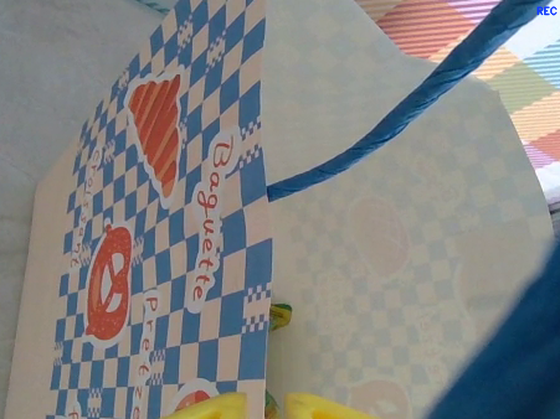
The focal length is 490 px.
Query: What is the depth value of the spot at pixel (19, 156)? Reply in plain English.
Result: Depth: 36.4 centimeters.
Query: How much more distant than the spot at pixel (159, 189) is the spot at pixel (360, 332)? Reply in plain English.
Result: Something like 14.5 centimeters.
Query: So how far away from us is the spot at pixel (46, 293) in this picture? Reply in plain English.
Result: 27.7 centimeters, roughly.
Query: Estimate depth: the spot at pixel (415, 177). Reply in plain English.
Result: Close to 29.3 centimeters.
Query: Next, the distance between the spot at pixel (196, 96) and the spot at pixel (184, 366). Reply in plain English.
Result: Straight line: 8.9 centimeters.
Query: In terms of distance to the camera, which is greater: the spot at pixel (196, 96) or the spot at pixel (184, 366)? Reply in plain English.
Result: The spot at pixel (196, 96) lies farther out.
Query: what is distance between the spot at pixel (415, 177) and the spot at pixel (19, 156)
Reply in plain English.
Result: About 28.8 centimeters, straight-line.
